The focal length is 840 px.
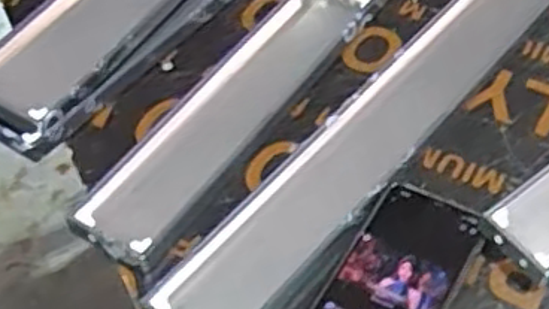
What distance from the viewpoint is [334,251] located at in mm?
564

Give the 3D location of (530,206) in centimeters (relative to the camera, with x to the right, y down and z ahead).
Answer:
(18.0, 3.7, 57.9)

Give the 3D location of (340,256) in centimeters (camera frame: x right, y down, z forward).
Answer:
(4.5, 6.8, 56.2)

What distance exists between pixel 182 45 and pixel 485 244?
0.313 meters

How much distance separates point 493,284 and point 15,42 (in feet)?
1.392

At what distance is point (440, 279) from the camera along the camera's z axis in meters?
0.543

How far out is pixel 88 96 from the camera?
66.5cm

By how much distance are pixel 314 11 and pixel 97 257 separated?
2.701ft

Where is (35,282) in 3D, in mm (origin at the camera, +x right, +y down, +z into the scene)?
(-390, 211, 1431)

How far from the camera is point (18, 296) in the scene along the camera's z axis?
1420 millimetres

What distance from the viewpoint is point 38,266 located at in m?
1.448

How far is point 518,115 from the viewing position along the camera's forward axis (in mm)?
646

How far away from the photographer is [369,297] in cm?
54.1

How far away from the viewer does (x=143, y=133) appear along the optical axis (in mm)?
656

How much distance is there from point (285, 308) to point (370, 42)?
0.264m

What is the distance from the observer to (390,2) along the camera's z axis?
73.5 cm
